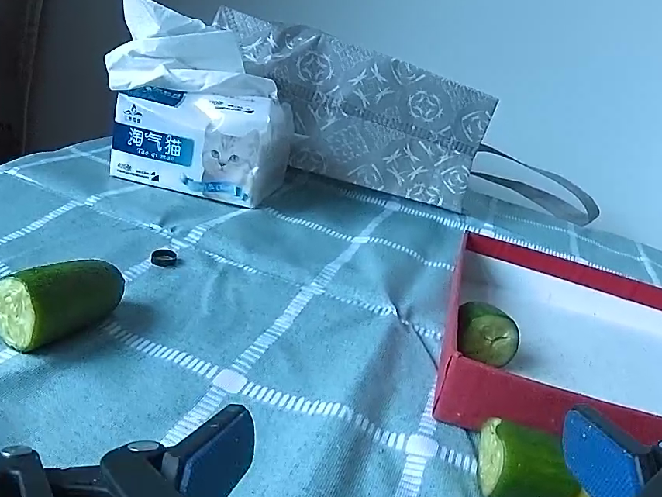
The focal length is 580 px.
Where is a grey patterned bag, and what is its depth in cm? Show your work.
Location: (379, 123)
Edge pixels: (379, 190), (423, 71)
Span in pixels = √((423 - 379)² + (190 - 71)²) = 127 px
Physical span ≈ 12.0 cm
Distance = focal length × physical span / span in pixels = 580 × 12.0 / 127 = 54.8 cm
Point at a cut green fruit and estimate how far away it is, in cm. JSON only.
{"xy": [39, 305], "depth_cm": 20.7}
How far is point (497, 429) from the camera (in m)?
0.215
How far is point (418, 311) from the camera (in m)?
0.351
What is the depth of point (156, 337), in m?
0.255
